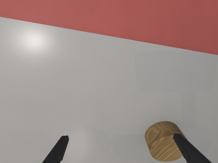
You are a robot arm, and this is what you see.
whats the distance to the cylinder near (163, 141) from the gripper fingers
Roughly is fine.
It measures 5 centimeters.

